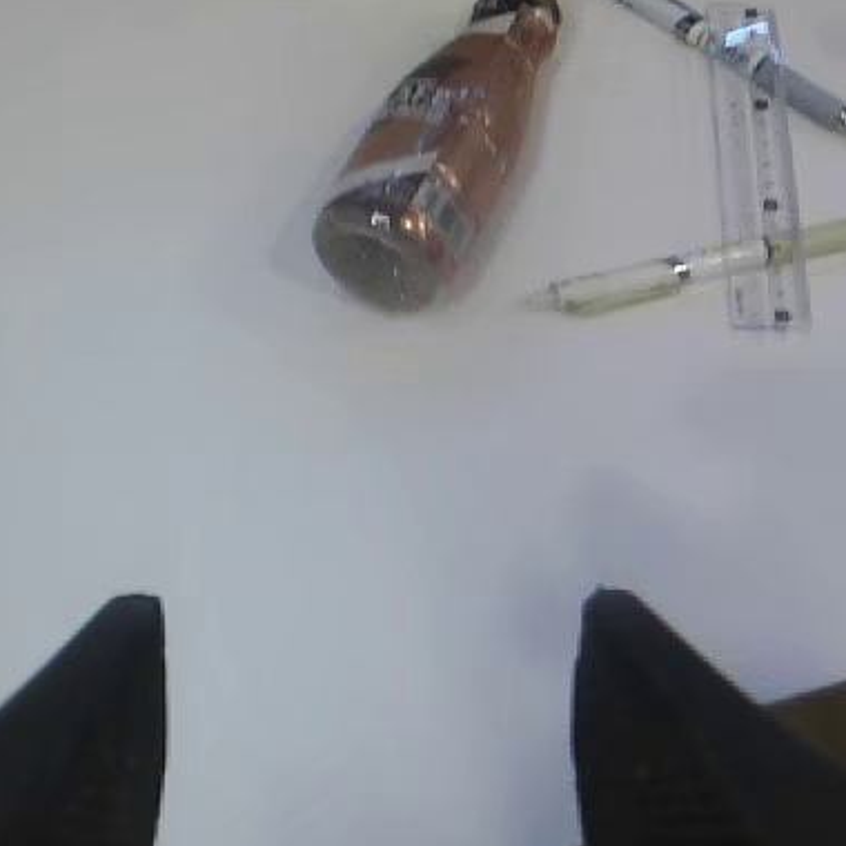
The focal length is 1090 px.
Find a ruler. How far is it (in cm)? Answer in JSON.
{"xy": [764, 263], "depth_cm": 43.0}
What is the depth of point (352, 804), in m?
0.359
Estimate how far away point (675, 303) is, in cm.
42.9
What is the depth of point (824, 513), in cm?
38.9
